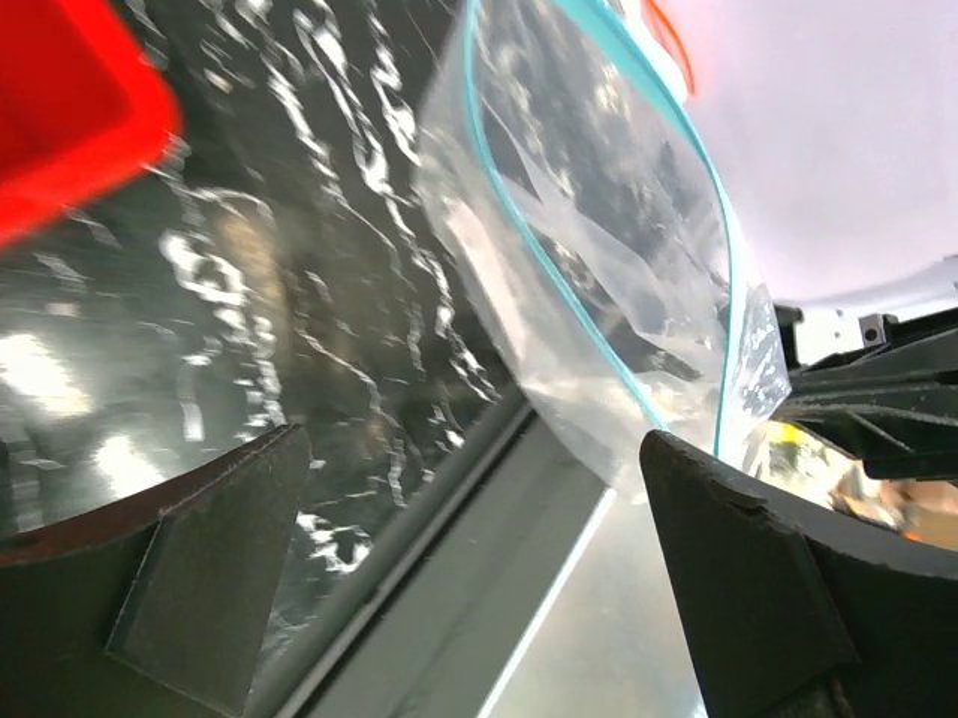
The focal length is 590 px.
Report fingertip-to-red tray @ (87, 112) range.
Answer:
From the end effector fingertips to the red tray it is 0.180 metres.
